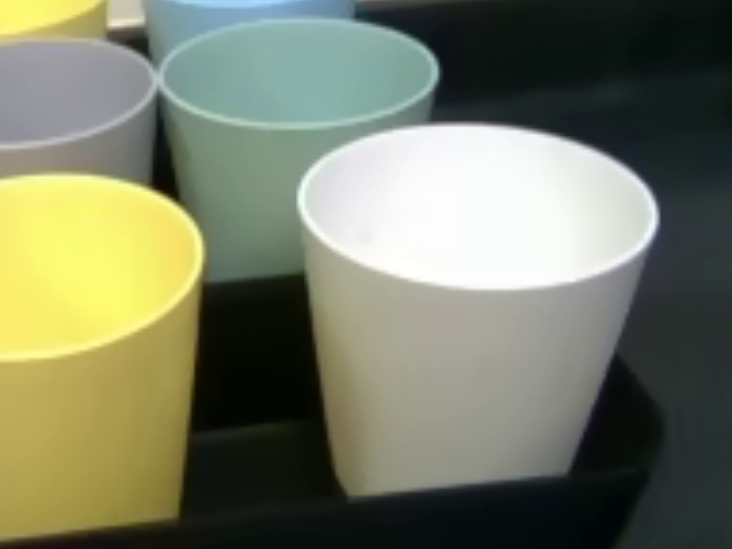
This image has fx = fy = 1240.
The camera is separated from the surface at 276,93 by 0.382 meters.
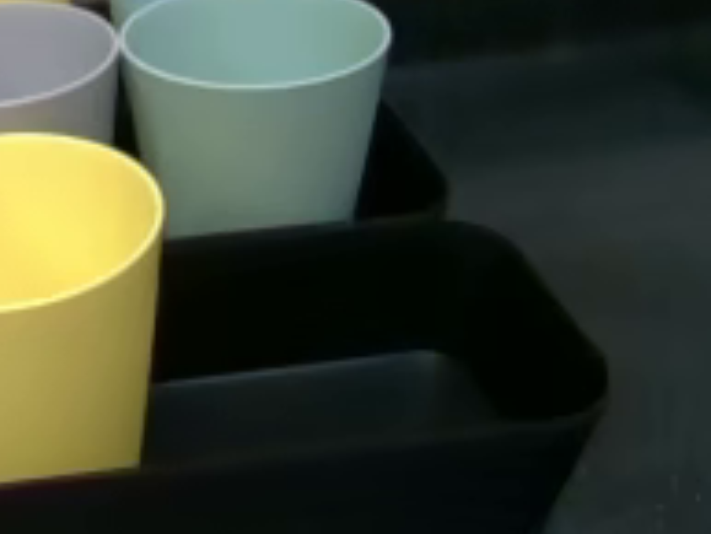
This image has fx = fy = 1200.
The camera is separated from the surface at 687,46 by 0.557 meters.
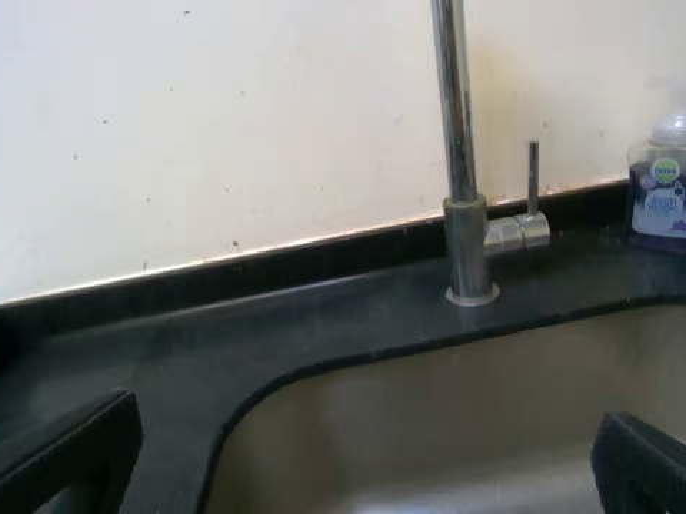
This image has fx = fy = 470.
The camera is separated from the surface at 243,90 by 0.461 meters.
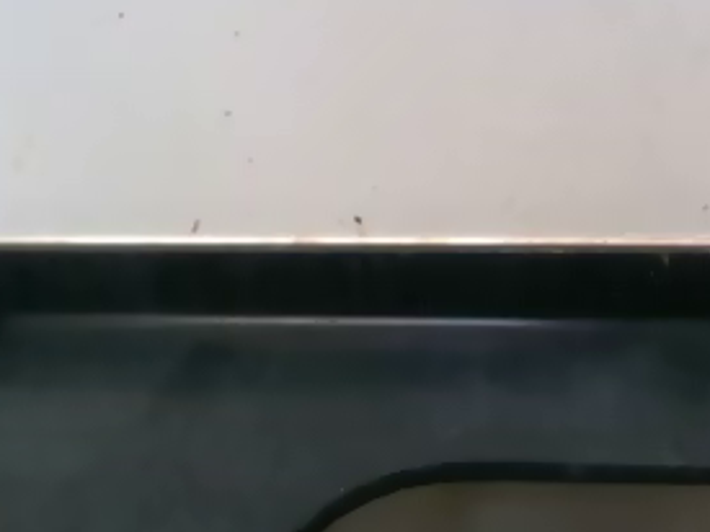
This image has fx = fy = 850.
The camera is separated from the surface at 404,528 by 0.373 meters.
